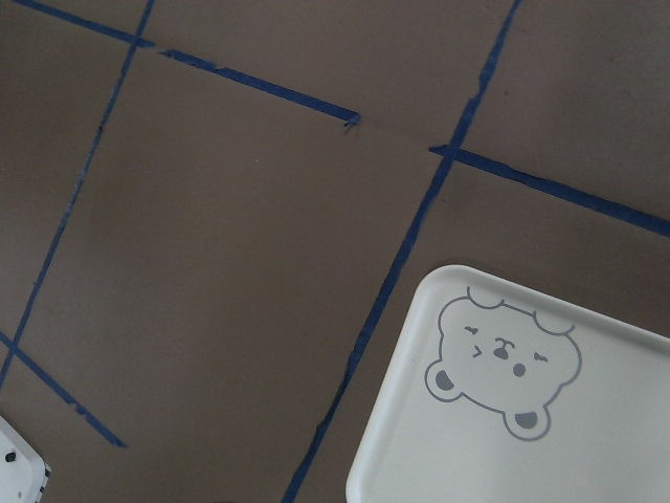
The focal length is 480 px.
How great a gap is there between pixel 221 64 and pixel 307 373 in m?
0.323

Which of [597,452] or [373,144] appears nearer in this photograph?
[597,452]

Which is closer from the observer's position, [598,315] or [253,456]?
[598,315]

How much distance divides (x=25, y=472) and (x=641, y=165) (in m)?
0.678

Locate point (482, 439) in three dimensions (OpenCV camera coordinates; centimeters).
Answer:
(10.8, 14.0, 35.8)

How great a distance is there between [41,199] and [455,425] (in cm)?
54.4

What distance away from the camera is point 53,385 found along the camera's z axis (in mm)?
553

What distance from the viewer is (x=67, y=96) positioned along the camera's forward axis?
595 mm

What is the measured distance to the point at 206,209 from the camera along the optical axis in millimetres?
488

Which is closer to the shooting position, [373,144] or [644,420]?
[644,420]

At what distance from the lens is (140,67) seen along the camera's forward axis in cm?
54.7

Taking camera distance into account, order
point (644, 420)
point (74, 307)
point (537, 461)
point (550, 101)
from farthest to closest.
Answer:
point (74, 307), point (550, 101), point (537, 461), point (644, 420)

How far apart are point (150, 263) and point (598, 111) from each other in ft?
1.425

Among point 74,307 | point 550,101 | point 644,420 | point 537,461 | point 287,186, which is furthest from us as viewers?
point 74,307

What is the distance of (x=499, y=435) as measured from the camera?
353mm

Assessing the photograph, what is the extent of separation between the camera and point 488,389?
360 mm

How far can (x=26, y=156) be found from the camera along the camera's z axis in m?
0.616

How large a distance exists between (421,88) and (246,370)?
0.295 metres

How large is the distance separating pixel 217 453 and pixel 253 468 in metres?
0.042

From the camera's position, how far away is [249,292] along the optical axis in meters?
0.457

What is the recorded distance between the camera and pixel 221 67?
0.499 meters

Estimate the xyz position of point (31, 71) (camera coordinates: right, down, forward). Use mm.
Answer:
(-398, -233, 631)

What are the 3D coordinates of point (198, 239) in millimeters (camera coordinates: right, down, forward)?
(-139, -11, 489)
